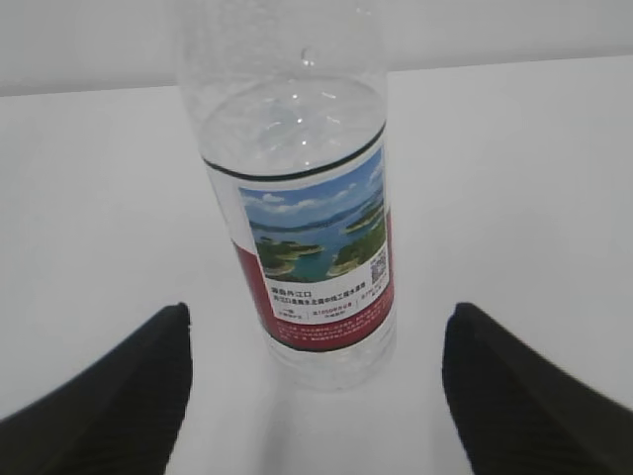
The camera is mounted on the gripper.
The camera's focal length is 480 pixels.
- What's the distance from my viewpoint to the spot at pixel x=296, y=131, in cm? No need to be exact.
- 14cm
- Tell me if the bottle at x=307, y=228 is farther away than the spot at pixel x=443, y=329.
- No
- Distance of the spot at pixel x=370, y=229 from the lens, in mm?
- 167mm
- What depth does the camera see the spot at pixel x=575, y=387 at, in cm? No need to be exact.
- 8cm
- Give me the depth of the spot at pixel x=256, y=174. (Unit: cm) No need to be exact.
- 14cm
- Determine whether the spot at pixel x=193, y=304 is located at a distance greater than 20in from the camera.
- No
